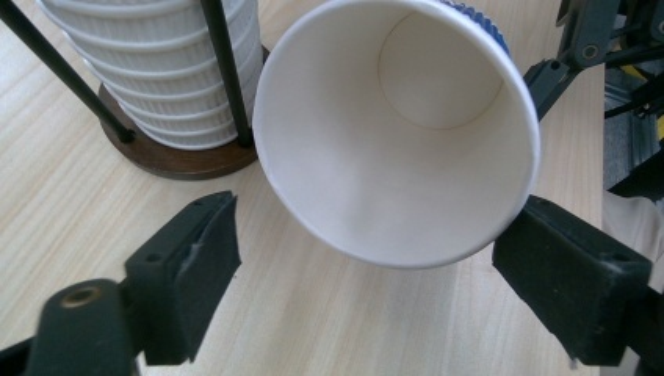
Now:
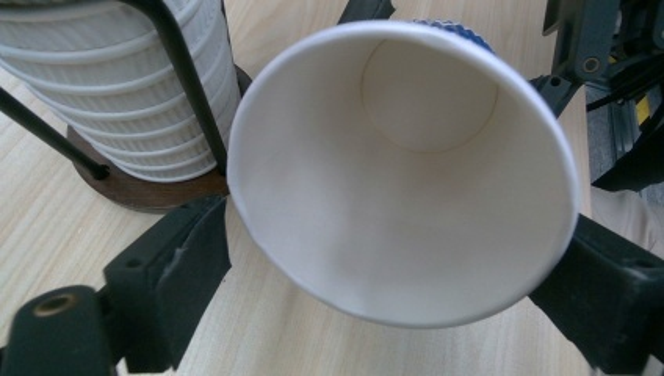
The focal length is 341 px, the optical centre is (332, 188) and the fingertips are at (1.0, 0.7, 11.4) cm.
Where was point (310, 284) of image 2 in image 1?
[329, 237]
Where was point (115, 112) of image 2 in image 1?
[148, 71]
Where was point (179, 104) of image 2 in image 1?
[209, 68]
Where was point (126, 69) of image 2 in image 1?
[164, 28]
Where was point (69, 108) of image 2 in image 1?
[105, 64]
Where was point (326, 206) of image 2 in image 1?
[343, 172]
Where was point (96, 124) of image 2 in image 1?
[129, 82]
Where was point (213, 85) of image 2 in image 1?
[242, 54]
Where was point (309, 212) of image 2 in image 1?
[326, 176]
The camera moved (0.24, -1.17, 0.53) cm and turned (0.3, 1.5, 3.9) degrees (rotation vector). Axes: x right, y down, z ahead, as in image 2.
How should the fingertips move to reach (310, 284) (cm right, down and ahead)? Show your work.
Same point in image 1: (329, 237)
Lens distortion: small
With the camera's turn undone = (329, 237) rotated by (-0.3, -1.5, -3.9) degrees = (323, 239)
Shift in y = 239 - 284 = -45 px
Pixels from centre = 239 - 188 = 51 px
Depth = (focal length · move down - pixels from centre · move ahead) / shift = (341 · (-1.17) - 51 · 0.53) / (-45) = (-398.97 - 27.03) / (-45) = -426 / (-45) = 9.5 cm
Right of the camera = (x - centre x) · depth / focal length = (310 - 332) · 9.5 / 341 = -0.6 cm
Down from the camera = (y - centre y) · depth / focal length = (284 - 188) · 9.5 / 341 = 2.7 cm
From the fingertips = (right, down, depth) - fingertips = (-0.6, 2.7, 9.5) - (1.0, 0.7, 11.4) = (-1.6, 2.0, -1.9) cm
Between the fingers? maybe
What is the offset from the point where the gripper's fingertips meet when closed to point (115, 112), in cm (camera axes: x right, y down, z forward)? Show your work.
Same point in image 1: (148, 71)
Lens distortion: small
With the camera's turn undone = (148, 71) rotated by (-0.3, -1.5, -3.9) degrees = (129, 85)
Shift in y = 85 - 112 = -27 px
Pixels from centre = 85 - 188 = -103 px
Depth = (focal length · move down - pixels from centre · move ahead) / shift = (341 · (-1.17) - (-103) · 0.53) / (-27) = (-398.97 - (-54.59)) / (-27) = -344.38 / (-27) = 12.8 cm
Right of the camera = (x - centre x) · depth / focal length = (115 - 332) · 12.8 / 341 = -8.1 cm
Down from the camera = (y - centre y) · depth / focal length = (112 - 188) · 12.8 / 341 = -2.9 cm
From the fingertips = (right, down, depth) - fingertips = (-8.1, -2.9, 12.8) - (1.0, 0.7, 11.4) = (-9.1, -3.6, 1.4) cm
Between the fingers? no
